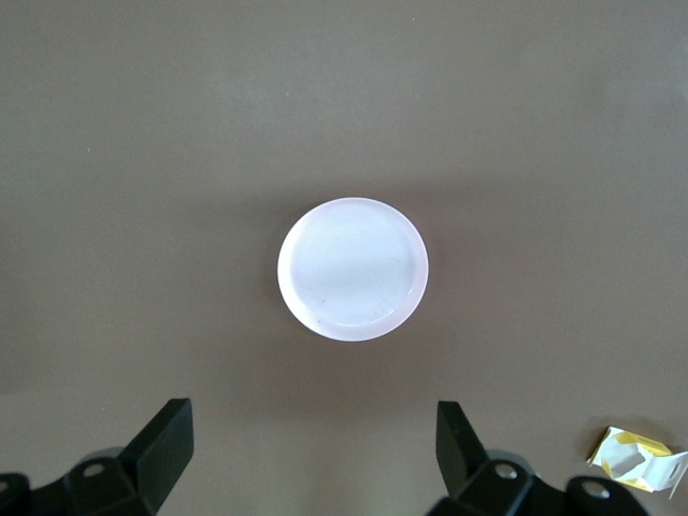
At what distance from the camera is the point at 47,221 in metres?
0.50

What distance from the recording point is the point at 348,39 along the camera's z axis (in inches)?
18.06

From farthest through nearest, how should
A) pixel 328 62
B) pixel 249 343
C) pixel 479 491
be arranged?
1. pixel 249 343
2. pixel 328 62
3. pixel 479 491

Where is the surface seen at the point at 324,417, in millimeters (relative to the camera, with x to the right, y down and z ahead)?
(-32, 224, 589)

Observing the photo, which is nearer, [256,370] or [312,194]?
[312,194]

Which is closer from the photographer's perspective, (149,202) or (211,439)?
(149,202)

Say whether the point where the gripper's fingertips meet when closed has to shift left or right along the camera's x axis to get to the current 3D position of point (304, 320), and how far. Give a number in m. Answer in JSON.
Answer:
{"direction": "left", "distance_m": 0.042}

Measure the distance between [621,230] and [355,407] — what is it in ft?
1.39

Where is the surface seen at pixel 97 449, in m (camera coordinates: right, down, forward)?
(-0.357, 0.273, 0.591)

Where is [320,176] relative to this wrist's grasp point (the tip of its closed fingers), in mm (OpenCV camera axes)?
(-20, -159, 334)

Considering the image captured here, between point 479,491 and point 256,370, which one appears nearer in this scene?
point 479,491

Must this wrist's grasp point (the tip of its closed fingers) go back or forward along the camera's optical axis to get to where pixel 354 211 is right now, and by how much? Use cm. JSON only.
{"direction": "forward", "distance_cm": 34.1}

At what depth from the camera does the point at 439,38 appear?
0.46 m

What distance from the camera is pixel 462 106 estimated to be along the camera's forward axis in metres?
0.48

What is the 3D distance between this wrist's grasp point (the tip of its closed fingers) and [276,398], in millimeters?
444

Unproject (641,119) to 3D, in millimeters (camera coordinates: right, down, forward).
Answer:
(352, -167, 492)

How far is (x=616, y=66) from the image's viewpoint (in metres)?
0.47

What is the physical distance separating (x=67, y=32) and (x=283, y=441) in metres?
0.57

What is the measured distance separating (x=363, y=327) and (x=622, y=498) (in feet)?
1.49

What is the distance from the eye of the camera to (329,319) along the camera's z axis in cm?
54.3

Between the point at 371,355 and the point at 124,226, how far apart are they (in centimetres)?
35.5

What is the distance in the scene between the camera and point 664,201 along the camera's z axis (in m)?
0.52

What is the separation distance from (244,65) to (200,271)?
251 mm

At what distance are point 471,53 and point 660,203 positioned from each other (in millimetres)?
308

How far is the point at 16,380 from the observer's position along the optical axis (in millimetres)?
557

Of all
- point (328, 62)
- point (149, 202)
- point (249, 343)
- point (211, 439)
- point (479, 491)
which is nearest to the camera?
point (479, 491)

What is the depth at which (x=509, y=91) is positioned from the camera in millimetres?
479
